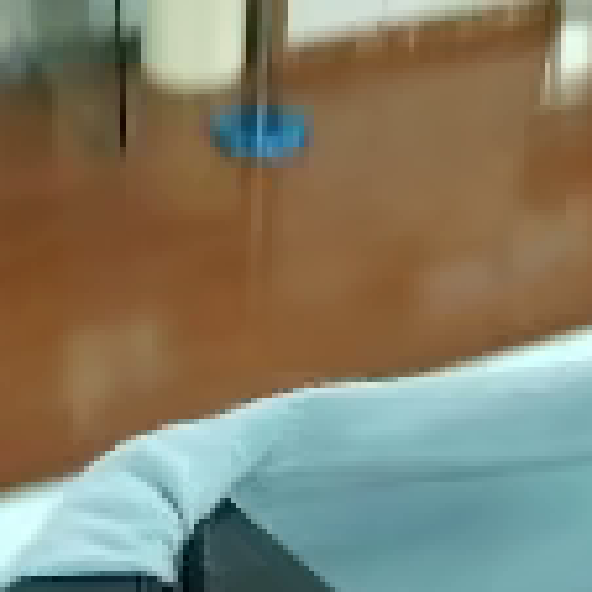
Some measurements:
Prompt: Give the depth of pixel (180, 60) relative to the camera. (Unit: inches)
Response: 72.5 inches.

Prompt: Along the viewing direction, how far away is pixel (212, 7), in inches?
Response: 71.1 inches.

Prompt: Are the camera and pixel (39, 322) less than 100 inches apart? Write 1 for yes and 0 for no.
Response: 1

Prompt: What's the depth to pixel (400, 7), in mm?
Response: 2042 millimetres.

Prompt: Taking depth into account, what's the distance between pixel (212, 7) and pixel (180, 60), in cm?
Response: 9.0 centimetres.

